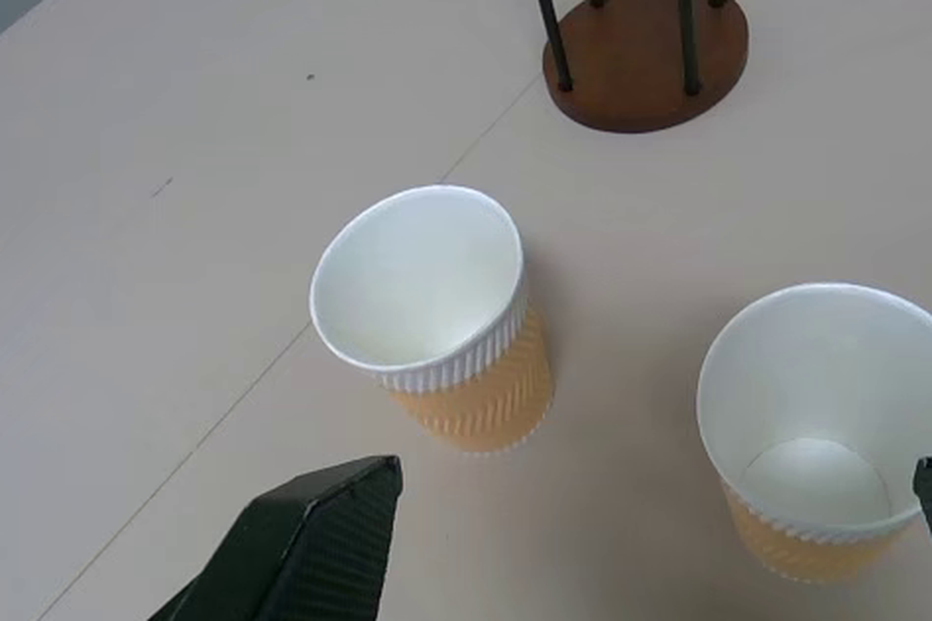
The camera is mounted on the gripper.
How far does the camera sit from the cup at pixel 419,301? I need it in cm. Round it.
The cup at pixel 419,301 sits about 29 cm away.
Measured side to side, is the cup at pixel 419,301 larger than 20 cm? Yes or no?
no
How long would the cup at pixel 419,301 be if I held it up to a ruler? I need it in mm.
It comes to about 98 mm.
